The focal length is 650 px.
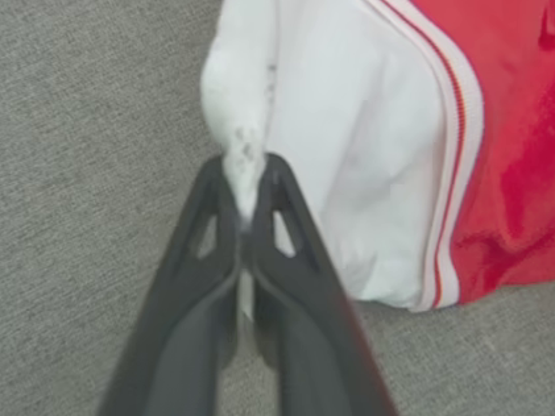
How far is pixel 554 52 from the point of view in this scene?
0.200 m

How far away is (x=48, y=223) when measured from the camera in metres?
0.199

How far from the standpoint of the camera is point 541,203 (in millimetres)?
188

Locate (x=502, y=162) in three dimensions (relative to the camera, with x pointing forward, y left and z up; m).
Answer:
(0.190, -0.064, 0.014)

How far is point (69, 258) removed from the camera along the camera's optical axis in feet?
0.649

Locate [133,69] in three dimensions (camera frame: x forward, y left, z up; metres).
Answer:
(0.211, 0.049, 0.047)

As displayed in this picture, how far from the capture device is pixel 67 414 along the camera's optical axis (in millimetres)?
191

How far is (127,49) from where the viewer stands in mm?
212

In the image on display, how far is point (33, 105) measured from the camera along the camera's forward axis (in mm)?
205

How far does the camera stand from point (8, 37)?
209mm

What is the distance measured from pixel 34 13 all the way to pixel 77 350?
0.114 meters

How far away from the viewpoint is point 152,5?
0.710 feet

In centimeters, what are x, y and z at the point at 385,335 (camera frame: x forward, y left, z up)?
(20.7, -3.3, -3.9)
